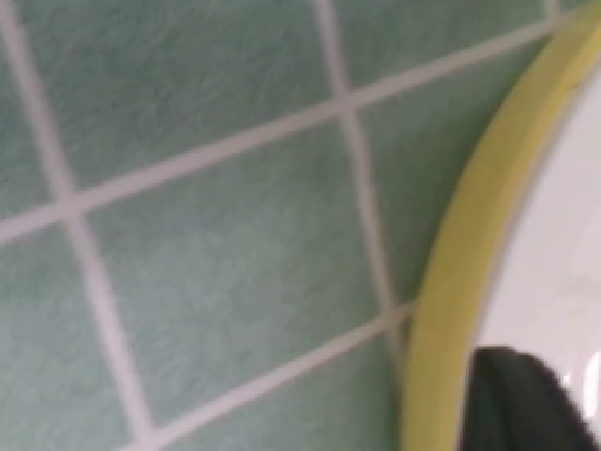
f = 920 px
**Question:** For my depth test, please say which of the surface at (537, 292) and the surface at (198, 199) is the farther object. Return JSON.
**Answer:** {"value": "surface at (537, 292)"}

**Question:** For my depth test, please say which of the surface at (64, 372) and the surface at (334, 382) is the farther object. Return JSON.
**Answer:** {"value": "surface at (334, 382)"}

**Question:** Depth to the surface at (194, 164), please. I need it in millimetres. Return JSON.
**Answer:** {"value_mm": 151}

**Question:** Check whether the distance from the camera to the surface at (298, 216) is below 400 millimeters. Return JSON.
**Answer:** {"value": true}

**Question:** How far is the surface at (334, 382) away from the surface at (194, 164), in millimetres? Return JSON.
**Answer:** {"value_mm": 50}

